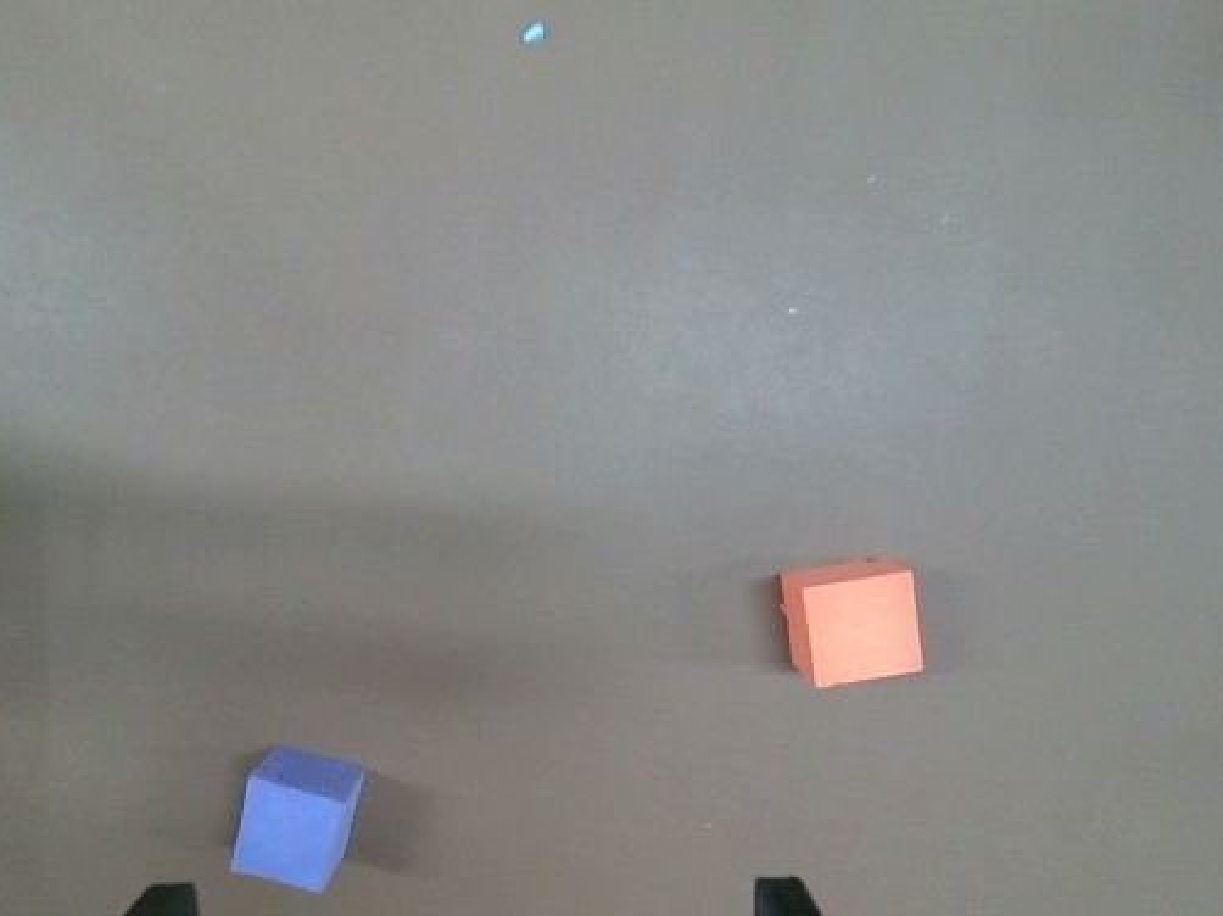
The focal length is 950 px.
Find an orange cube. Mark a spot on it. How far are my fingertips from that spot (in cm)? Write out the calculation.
Where the fingertips would meet: at (479, 892), depth ≈ 16.4 cm
Orange cube: at (853, 617), depth ≈ 52.6 cm
Forward = object depth - fingertip depth = 52.6 - 16.4 = 36.2 cm
Right of the fingertips ≈ 18.5 cm
Down from the fingertips ≈ -2.2 cm
Total distance = sqrt(forward^2 + right^2 + down^2) = sqrt(36.2^2 + 18.5^2 + (-2.2)^2) = 40.7 cm
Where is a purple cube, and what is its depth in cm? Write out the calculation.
Location: (300, 795)
Opposite edges: (279, 880), (312, 753)
Size in pixels = sqrt((312 - 279)^2 + (880 - 753)^2) = 131 px
True size ≈ 8.0 cm
Depth = focal length * true size / size in pixels = 950 * 8.0 / 131 = 58.0 cm
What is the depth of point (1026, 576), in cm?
57.6
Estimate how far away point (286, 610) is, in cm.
60.4
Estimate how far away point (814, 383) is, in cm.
56.7
